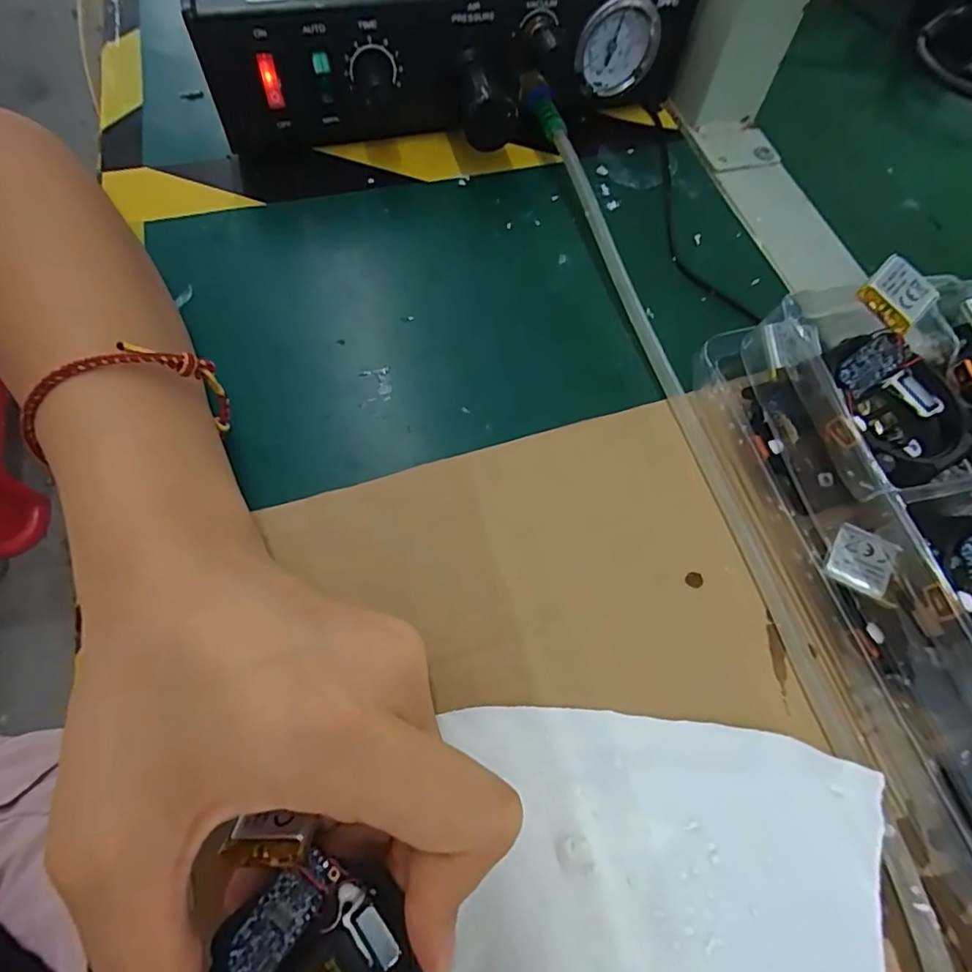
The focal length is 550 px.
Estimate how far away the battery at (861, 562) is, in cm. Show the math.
Edge pixels: (830, 547), (894, 575)
Actual size ≈ 2.3 cm
Size in the image = √((894 − 830)² + (575 − 547)²) = 70 px
Distance = focal length × actual size / size in the image = 550 × 2.3 / 70 = 18.1 cm
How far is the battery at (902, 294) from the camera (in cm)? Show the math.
Edge pixels: (875, 272), (921, 318)
Actual size ≈ 2.2 cm
Size in the image = √((921 − 875)² + (318 − 272)²) = 65 px
Distance = focal length × actual size / size in the image = 550 × 2.2 / 65 = 18.6 cm
